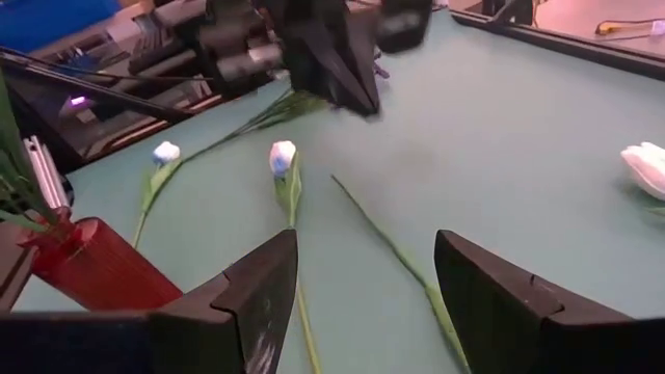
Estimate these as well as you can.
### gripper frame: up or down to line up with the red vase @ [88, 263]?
down

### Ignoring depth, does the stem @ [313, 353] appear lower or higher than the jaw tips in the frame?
lower

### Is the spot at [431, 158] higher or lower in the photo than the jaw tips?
higher

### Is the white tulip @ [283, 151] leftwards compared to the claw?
yep

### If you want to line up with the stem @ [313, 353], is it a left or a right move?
left

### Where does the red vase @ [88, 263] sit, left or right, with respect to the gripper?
left

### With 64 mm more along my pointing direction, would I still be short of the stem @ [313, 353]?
yep

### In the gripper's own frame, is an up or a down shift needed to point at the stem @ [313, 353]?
down

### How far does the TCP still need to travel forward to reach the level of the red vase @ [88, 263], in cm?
9.9 cm

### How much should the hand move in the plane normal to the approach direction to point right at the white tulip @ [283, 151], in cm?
7.6 cm left / 4.5 cm down

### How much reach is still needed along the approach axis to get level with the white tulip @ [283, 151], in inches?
11.7 in

